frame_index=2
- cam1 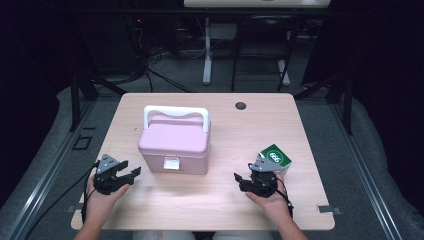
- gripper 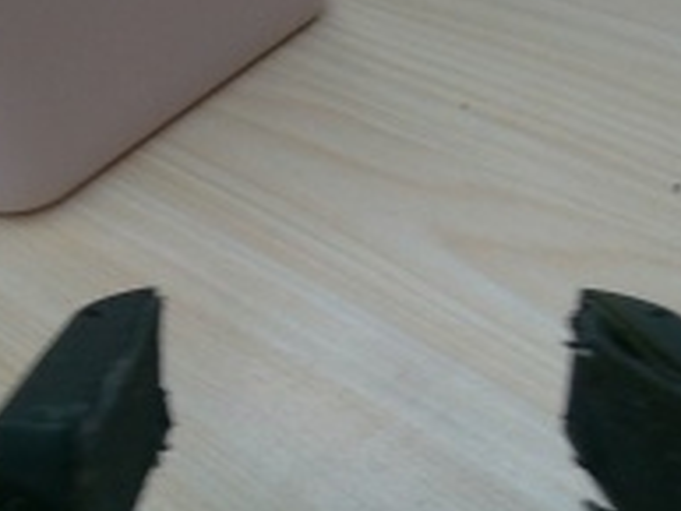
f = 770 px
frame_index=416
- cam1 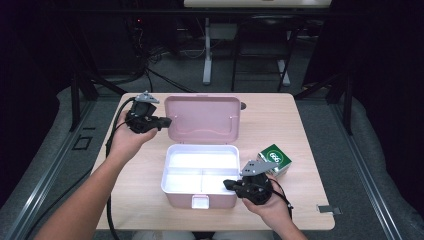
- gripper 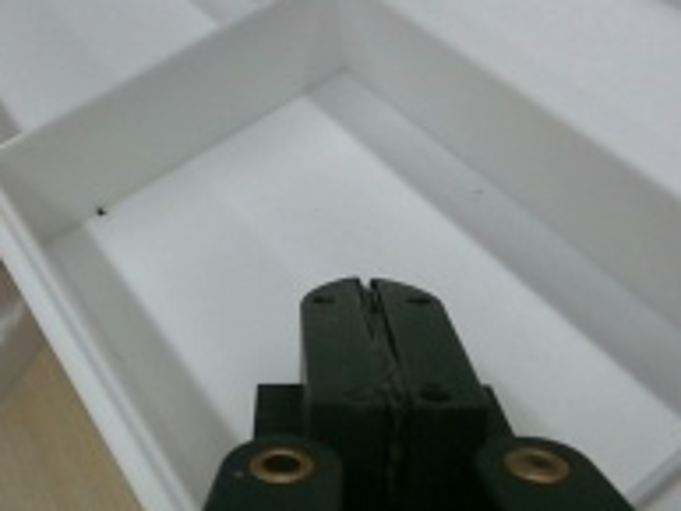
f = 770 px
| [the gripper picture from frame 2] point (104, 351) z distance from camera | 3.1 inches |
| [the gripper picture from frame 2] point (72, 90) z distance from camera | 7.6 inches |
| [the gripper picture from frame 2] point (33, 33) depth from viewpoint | 6.9 inches |
